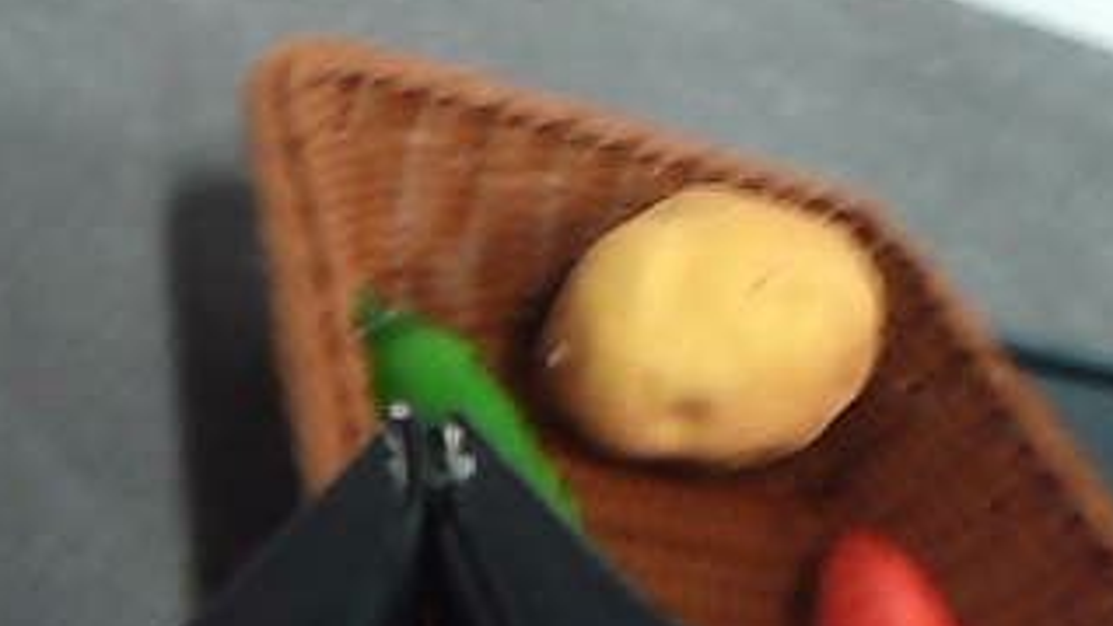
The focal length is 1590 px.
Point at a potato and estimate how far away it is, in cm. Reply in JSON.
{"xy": [708, 337], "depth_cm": 35.1}
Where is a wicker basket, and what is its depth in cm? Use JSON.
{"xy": [439, 187], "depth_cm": 40.0}
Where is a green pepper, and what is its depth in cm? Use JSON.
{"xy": [428, 368], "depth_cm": 32.5}
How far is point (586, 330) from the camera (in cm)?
35.8
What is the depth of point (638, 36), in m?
0.664
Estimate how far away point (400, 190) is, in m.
0.397
